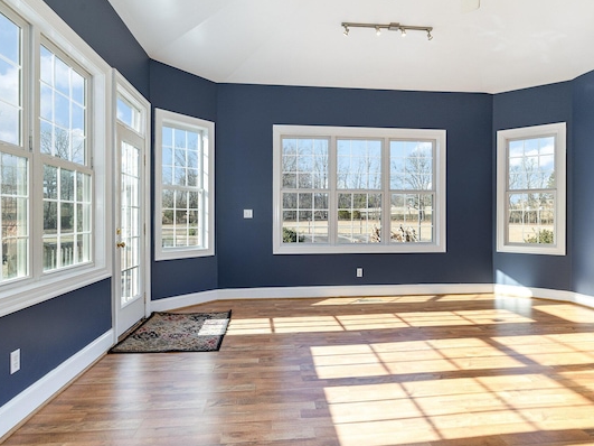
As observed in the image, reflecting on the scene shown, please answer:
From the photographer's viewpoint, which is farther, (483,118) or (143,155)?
(483,118)

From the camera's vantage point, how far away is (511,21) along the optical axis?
4.10 meters

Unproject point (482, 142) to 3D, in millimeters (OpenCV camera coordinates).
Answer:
(2739, -1180, 5451)

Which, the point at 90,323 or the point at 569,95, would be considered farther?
the point at 569,95

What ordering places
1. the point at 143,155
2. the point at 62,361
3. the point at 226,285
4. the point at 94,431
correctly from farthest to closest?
the point at 226,285, the point at 143,155, the point at 62,361, the point at 94,431

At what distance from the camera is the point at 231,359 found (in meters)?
3.07

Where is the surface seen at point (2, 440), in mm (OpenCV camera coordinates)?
(-1501, 1111, 1988)

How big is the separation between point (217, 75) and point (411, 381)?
421cm

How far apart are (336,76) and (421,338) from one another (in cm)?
348

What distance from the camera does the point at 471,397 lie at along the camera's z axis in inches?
94.2

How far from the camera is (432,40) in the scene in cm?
448

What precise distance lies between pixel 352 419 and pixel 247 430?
59 cm

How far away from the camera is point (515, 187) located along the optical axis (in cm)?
533

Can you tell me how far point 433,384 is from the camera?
8.44 feet

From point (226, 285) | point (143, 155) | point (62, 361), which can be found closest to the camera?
point (62, 361)

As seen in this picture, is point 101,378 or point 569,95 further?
point 569,95

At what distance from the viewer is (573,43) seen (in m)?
4.23

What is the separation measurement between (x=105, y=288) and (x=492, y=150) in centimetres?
526

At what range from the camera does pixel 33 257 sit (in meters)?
2.36

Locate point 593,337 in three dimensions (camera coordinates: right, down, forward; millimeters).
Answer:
(2811, 1085, 3507)

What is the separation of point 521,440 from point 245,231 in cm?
391

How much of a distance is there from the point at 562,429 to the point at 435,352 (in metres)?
1.19

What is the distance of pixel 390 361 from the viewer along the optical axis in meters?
2.99
